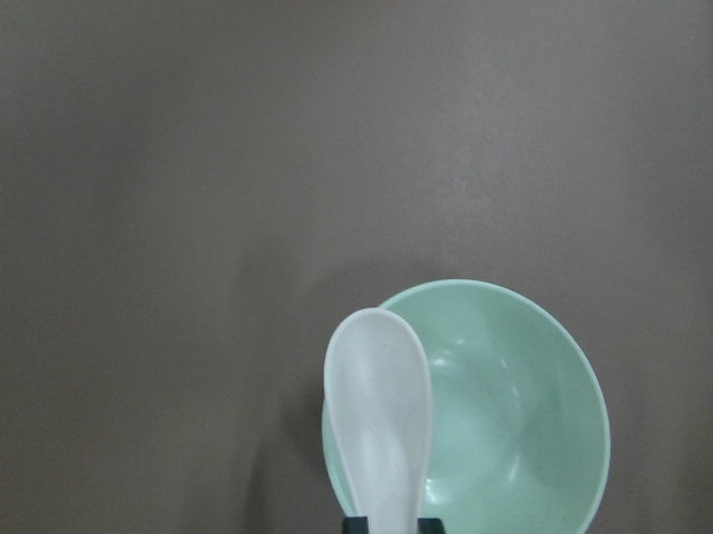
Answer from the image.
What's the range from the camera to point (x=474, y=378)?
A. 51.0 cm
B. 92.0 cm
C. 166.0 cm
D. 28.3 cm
D
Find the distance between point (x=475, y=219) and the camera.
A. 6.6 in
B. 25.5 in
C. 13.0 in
C
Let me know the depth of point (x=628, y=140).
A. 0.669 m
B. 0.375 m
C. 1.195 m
B
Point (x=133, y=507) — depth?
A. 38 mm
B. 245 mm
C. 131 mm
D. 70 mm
B
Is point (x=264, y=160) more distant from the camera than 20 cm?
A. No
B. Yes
B
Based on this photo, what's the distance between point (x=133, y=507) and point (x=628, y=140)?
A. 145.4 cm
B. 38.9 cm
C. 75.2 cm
B
